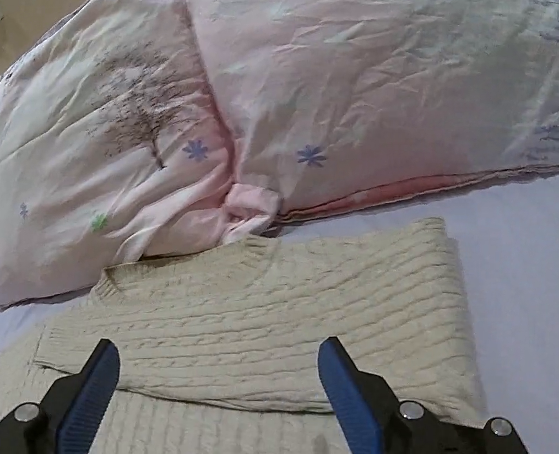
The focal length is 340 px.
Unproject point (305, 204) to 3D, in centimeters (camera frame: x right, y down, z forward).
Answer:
(2.5, -2.1, 32.2)

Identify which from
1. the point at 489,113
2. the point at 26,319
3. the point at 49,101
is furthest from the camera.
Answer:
the point at 26,319

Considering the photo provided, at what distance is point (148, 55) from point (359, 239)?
0.269m

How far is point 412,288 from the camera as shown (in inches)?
8.39

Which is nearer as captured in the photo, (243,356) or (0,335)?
(243,356)

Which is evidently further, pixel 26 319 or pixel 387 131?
pixel 26 319

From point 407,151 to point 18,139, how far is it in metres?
0.419

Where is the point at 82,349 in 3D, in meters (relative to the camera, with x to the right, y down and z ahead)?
(-0.196, 0.122, 0.282)

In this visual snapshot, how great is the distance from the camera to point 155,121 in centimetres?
31.1

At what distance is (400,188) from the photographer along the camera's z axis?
29.8cm

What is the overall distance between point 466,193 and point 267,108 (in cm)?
19.9

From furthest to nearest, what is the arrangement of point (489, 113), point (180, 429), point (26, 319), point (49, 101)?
point (26, 319), point (49, 101), point (489, 113), point (180, 429)

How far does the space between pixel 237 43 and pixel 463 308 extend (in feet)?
0.883

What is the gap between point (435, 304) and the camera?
0.639ft

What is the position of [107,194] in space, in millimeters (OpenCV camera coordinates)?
(-177, -38, 320)

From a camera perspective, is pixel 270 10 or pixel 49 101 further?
pixel 49 101

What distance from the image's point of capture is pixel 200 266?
0.322 meters

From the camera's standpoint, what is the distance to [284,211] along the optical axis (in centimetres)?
32.8

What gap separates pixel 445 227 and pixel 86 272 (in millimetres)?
388

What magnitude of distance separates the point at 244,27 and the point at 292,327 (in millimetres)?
246

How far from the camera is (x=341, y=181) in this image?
0.299 m

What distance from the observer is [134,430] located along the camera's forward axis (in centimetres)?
19.7

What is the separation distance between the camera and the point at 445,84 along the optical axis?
0.230 m
